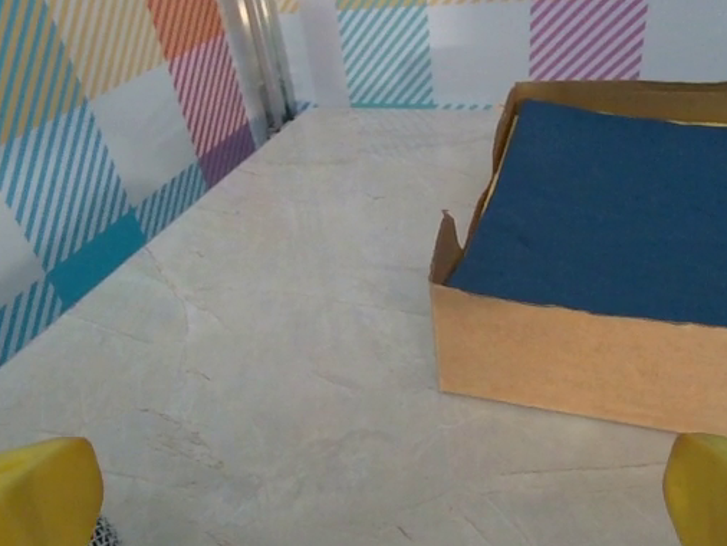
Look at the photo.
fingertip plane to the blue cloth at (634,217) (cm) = 18
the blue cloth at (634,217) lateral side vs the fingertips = right
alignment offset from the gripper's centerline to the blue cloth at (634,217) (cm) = 12 right; 3 down
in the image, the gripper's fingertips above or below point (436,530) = above
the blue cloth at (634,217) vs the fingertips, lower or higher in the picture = higher
